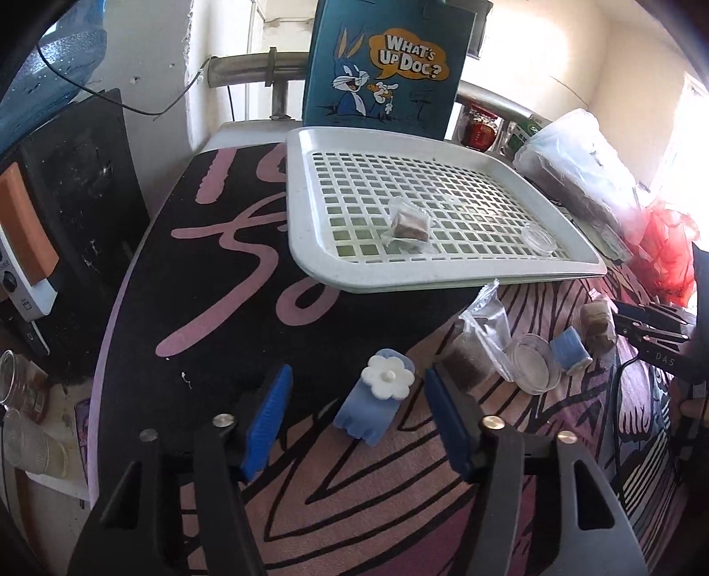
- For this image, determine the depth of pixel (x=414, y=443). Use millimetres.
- 112 millimetres
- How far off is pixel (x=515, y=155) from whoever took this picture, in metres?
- 0.437 metres
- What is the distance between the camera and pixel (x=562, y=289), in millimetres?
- 212 millimetres
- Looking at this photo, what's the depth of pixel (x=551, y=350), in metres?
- 0.147 metres
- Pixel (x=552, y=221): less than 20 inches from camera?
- Yes
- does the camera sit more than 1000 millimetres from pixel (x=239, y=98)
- No
